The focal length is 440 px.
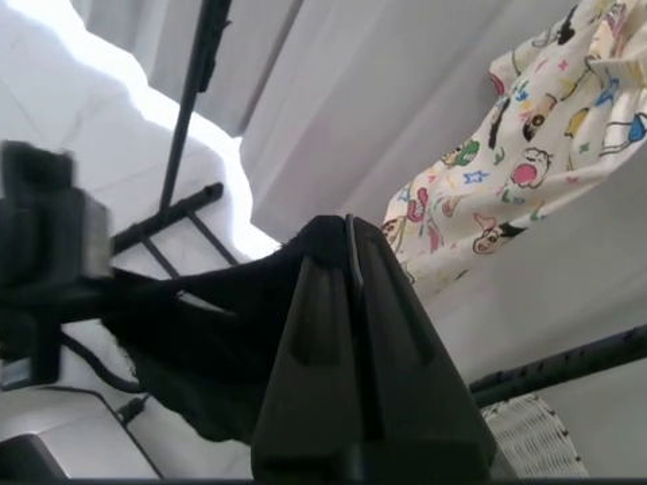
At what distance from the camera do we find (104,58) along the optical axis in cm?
120.0

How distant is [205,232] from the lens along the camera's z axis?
1102 millimetres

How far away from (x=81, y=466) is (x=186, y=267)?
1.714 feet

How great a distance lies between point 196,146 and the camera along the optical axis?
1209mm

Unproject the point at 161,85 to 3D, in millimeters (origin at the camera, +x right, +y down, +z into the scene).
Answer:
(-475, -459, 1235)

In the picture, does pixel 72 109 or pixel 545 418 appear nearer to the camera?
pixel 545 418

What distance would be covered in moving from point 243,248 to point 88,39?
77.1 cm

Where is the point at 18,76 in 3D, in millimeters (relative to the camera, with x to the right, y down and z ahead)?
(-791, -432, 1068)

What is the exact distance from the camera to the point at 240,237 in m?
1.134

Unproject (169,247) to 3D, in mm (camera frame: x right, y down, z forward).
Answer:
(-381, 12, 1045)

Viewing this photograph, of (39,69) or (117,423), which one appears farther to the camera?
(39,69)

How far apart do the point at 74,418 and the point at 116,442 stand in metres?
0.071

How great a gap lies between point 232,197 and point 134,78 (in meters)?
0.460

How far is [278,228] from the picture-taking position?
46.29 inches

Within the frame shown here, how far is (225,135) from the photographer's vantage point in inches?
50.35

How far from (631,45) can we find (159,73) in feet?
3.858

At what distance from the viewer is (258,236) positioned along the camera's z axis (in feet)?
3.803

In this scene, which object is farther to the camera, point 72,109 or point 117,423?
point 72,109

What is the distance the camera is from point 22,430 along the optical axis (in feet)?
1.876

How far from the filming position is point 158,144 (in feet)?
3.800

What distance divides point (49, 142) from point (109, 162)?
147mm
